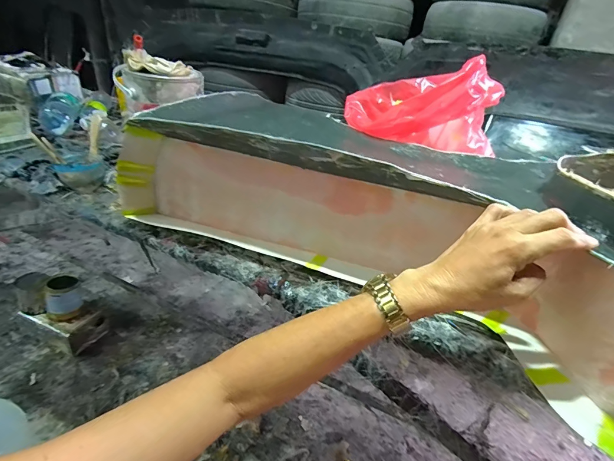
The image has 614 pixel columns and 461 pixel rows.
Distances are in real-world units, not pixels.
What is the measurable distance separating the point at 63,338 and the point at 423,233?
125.1 centimetres

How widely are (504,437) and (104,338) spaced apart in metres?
1.35

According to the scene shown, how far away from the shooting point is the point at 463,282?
0.31 metres

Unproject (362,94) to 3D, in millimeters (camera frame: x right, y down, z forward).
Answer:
(111, -276, 698)

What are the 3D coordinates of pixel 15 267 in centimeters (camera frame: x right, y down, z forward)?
(-123.4, 15.8, 145.8)

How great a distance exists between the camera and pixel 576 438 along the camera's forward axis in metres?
1.08

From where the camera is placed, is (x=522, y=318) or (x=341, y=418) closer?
(x=522, y=318)

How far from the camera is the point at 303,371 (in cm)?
33.3

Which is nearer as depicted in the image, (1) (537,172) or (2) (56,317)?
(1) (537,172)

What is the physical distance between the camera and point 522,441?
1049mm

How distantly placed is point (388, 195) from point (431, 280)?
6.40 inches

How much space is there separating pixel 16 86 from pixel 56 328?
0.77m

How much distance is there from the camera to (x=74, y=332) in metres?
1.13

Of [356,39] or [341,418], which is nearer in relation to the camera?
[341,418]

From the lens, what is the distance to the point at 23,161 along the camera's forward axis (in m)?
0.68

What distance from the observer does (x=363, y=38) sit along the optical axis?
1.53 metres

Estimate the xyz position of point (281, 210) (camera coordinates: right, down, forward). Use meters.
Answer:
(-0.038, -0.031, 0.529)

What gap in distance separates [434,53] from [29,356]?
1.83 metres

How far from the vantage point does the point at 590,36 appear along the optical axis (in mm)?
1252

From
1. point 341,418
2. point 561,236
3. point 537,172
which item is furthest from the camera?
point 341,418

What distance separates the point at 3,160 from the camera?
0.69 meters

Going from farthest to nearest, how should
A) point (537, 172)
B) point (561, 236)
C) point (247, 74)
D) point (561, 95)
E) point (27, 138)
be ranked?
1. point (247, 74)
2. point (561, 95)
3. point (27, 138)
4. point (537, 172)
5. point (561, 236)

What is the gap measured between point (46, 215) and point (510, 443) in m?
1.35
